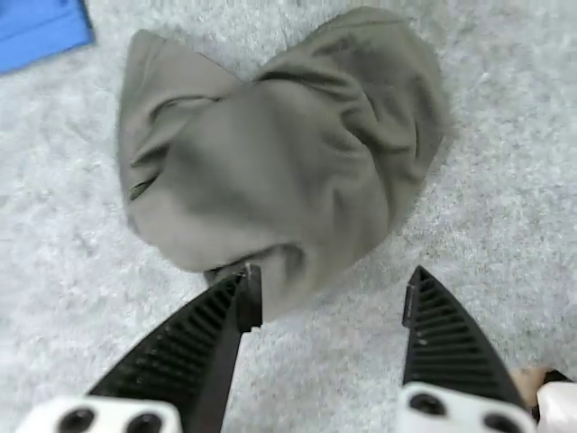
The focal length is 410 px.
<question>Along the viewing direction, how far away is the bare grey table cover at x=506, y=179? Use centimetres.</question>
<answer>The bare grey table cover at x=506, y=179 sits about 26.3 cm away.</answer>
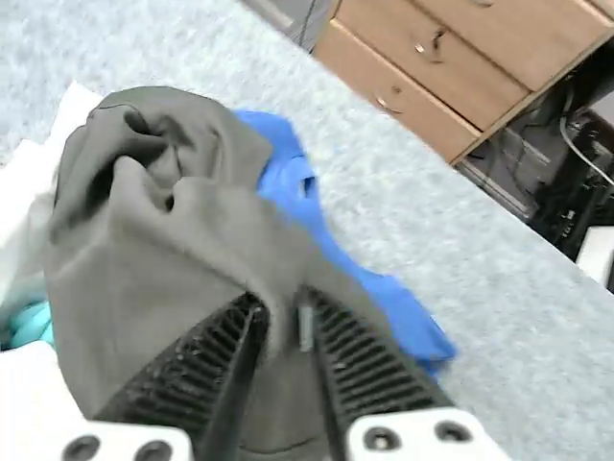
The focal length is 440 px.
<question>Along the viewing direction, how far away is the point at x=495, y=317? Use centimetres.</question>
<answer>The point at x=495, y=317 sits about 34.3 cm away.</answer>
